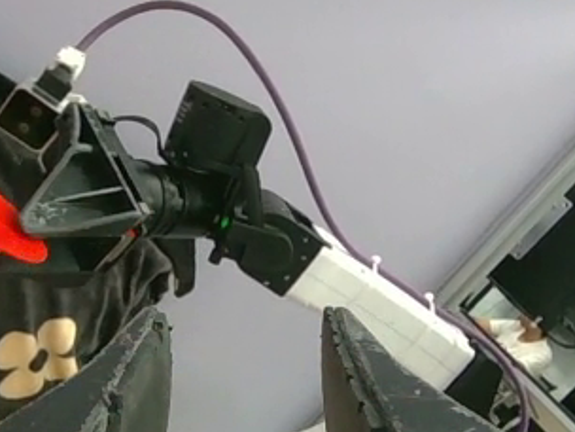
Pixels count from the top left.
In this image, the depth of the point at (305, 158) is roughly 867 millimeters.
Of the point at (415, 31) and the point at (558, 368), the one sitting further away is the point at (558, 368).
From the viewpoint of this photo, the point at (551, 410) is 1040 millimeters away.
Between the point at (301, 262) and the point at (99, 0), the one more in the foreground is the point at (301, 262).
The point at (415, 31) and the point at (99, 0) are 364 millimeters apart.
Seen from the camera, the point at (99, 268) lies at a depth of 493 millimeters.
The straight-line distance between the point at (551, 410) and the point at (558, 368) is 3808 millimeters.
